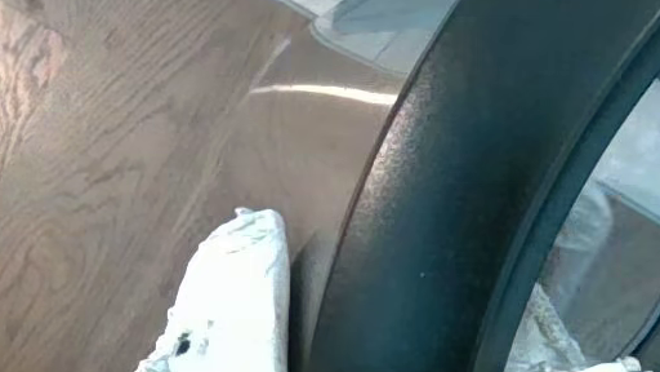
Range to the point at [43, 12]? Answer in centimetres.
Roughly 81.3 cm.

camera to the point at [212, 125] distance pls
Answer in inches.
31.1 in or so.

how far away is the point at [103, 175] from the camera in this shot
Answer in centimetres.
That's 79.2 cm.

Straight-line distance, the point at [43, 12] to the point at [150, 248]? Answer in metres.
Looks like 0.250 m.

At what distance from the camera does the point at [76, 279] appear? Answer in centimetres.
It's roughly 78.3 cm from the lens.

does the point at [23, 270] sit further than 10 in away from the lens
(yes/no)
yes

